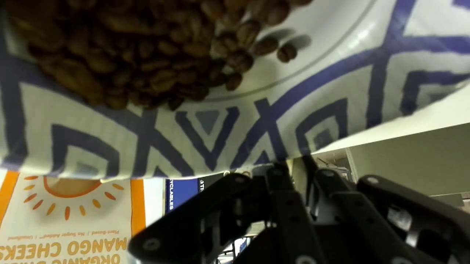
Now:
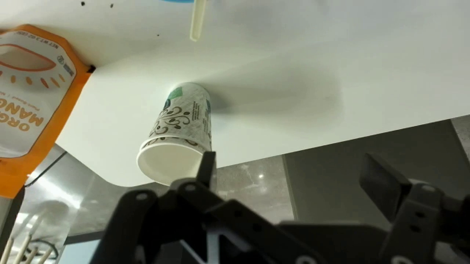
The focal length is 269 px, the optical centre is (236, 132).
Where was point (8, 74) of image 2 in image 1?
[76, 207]
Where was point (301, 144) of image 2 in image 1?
[371, 140]
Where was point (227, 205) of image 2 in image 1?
on the gripper
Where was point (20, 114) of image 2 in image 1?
[106, 247]
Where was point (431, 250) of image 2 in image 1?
on the gripper
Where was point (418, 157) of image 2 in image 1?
out of view
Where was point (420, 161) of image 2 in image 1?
out of view
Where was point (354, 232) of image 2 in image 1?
on the gripper
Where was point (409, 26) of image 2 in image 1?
out of view
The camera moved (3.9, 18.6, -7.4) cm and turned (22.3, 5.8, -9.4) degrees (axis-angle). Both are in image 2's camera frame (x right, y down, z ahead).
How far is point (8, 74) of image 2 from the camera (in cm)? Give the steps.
Same point in image 1: (76, 207)
Lens distortion: small
With the camera's turn undone = (76, 207) rotated by (-22.3, -5.8, 9.4) degrees = (-26, 312)
Shift in y = 312 - 74 = 238 px
Pixels from centre = 312 - 132 = 180 px
Depth = (focal length * move down - pixels from centre * move ahead) / shift = (269 * 18.6 - 180 * (-7.4)) / 238 = (5003.4 - (-1332)) / 238 = 6335.4 / 238 = 26.6 cm
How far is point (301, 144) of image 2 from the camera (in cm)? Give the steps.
Same point in image 1: (371, 140)
Lens distortion: small
With the camera's turn undone = (371, 140) rotated by (-22.3, -5.8, 9.4) degrees = (338, 271)
Shift in y = 271 - 144 = 127 px
Pixels from centre = 271 - 132 = 139 px
Depth = (focal length * move down - pixels from centre * move ahead) / shift = (269 * 18.6 - 139 * (-7.4)) / 127 = (5003.4 - (-1028.6)) / 127 = 6032 / 127 = 47.5 cm
